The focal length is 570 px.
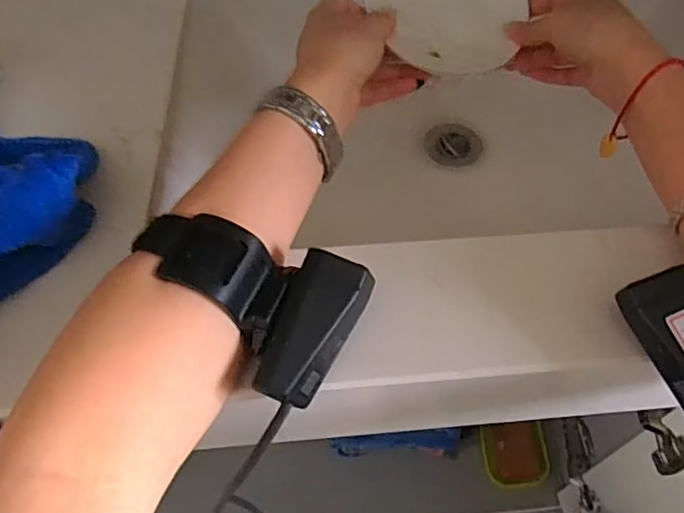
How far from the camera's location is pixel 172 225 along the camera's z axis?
268 mm

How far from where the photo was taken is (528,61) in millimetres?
416

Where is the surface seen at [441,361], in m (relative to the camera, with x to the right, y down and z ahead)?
(0.052, 0.053, 0.286)

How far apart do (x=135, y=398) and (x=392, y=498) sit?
628 millimetres

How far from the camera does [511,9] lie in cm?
41.7

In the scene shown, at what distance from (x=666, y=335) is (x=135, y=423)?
23.3 cm

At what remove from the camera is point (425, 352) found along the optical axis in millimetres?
289

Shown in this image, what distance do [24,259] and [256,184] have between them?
0.12 metres

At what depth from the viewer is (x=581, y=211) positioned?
537 millimetres

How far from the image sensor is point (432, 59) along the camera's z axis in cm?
40.5

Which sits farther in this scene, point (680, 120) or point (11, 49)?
point (11, 49)

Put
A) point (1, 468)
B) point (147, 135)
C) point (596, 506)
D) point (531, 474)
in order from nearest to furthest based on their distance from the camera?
point (1, 468), point (147, 135), point (596, 506), point (531, 474)

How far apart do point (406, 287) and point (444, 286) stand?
21 mm

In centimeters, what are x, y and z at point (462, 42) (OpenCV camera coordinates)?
(9.1, -15.8, 41.3)

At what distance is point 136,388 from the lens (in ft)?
0.77

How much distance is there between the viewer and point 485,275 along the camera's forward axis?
1.007 feet

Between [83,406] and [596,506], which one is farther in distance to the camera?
[596,506]

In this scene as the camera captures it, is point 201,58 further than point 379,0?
Yes

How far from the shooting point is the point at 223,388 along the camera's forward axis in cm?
26.2

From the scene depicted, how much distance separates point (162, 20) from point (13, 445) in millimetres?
340

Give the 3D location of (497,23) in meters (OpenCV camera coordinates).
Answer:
(0.118, -0.174, 0.416)

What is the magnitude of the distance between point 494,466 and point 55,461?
660 mm

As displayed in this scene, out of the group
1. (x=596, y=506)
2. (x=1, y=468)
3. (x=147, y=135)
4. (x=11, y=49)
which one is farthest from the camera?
(x=596, y=506)
